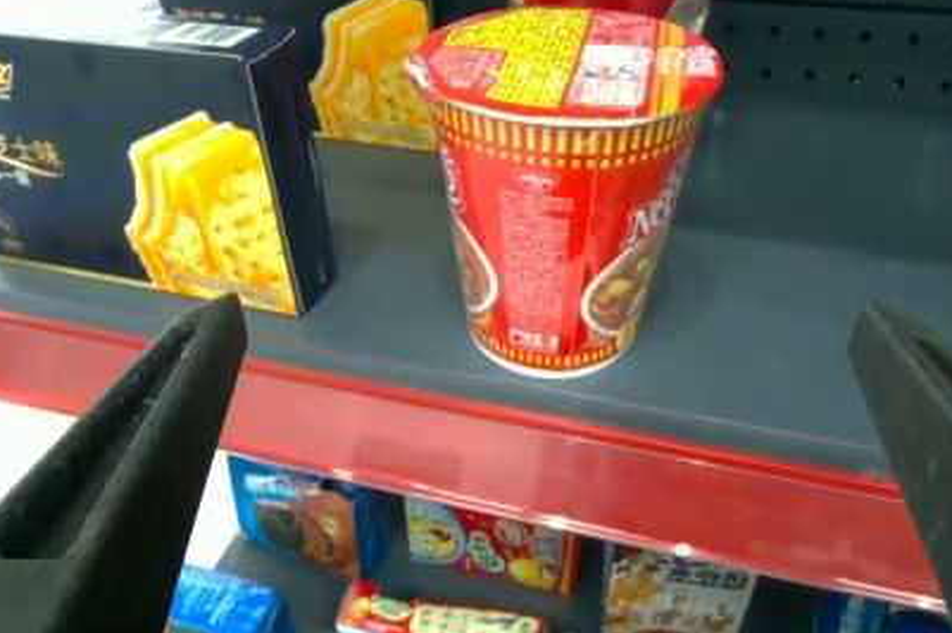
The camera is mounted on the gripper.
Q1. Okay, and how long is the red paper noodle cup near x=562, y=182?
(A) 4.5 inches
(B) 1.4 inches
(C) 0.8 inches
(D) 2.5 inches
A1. (A) 4.5 inches

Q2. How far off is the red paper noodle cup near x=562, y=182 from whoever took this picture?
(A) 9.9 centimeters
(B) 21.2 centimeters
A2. (B) 21.2 centimeters

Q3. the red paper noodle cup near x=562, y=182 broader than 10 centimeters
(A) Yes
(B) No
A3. (B) No

